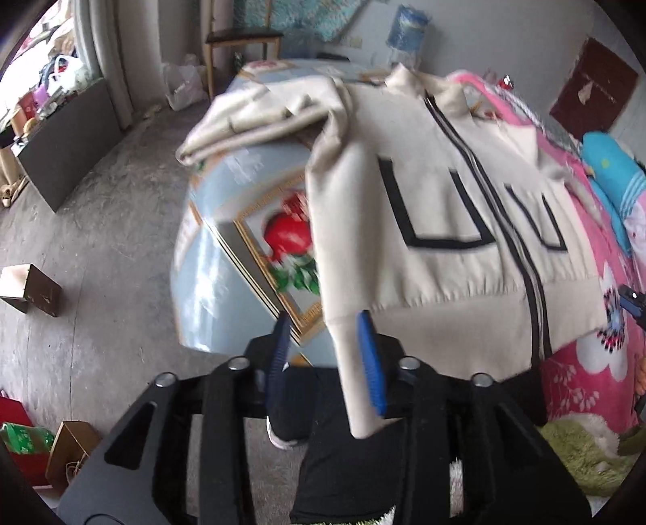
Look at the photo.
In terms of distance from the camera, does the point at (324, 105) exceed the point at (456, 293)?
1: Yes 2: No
1
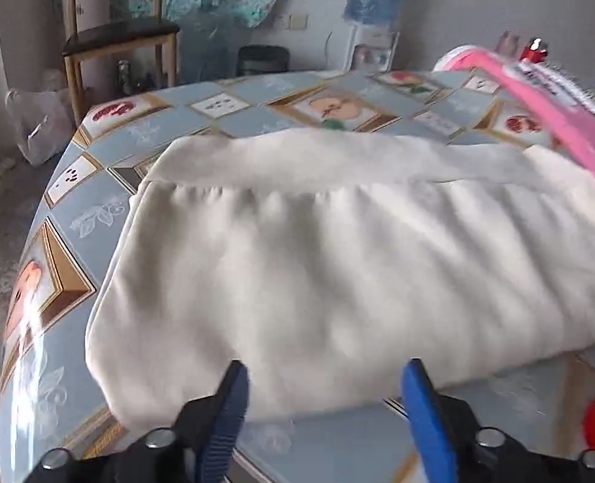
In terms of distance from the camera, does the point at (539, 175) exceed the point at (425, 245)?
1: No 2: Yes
2
